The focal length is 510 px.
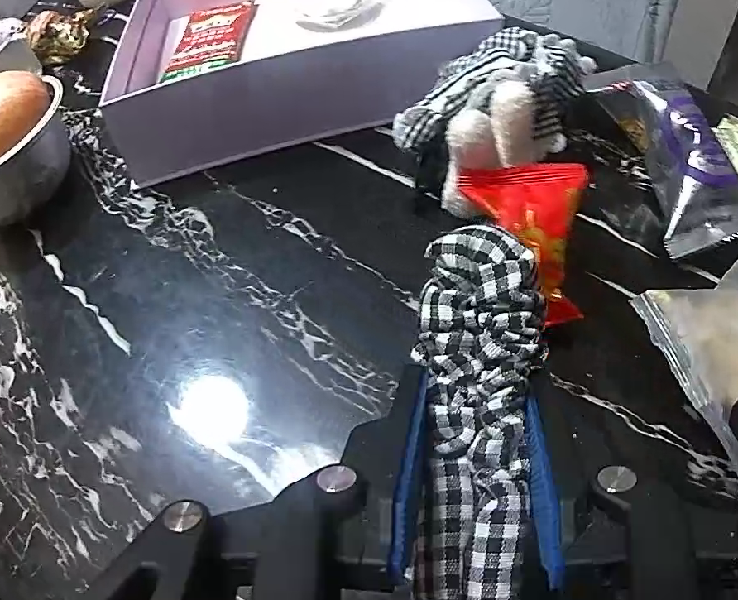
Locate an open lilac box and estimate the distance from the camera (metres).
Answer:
(299, 55), 0.228 metres

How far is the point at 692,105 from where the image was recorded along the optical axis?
200 millimetres

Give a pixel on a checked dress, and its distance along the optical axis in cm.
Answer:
(476,75), 20.6 cm

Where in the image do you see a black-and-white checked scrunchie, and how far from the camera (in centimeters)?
[481,345], 10.8 centimeters

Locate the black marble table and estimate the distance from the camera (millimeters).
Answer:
[142,287], 228 millimeters

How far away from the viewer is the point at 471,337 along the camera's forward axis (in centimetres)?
11.1

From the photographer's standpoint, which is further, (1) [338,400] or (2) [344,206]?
(2) [344,206]

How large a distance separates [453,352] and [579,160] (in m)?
0.190

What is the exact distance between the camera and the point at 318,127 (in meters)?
0.267

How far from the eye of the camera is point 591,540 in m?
0.067

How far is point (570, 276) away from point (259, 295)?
13.7 cm

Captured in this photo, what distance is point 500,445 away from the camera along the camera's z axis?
101 mm

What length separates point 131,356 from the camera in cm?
20.9

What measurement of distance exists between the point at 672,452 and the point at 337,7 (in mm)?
349

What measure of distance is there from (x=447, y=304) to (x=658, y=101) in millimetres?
184

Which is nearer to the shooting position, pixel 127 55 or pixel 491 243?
pixel 491 243

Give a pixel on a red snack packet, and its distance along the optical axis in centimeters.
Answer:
(539, 221), 18.0 centimeters

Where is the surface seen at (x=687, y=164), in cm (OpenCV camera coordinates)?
(14.6, -6.2, 19.5)

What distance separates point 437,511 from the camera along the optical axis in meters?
0.100

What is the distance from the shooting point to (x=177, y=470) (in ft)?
0.592

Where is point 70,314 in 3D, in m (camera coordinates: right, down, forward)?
(-0.151, 0.011, 0.223)

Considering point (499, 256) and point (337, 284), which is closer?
point (499, 256)
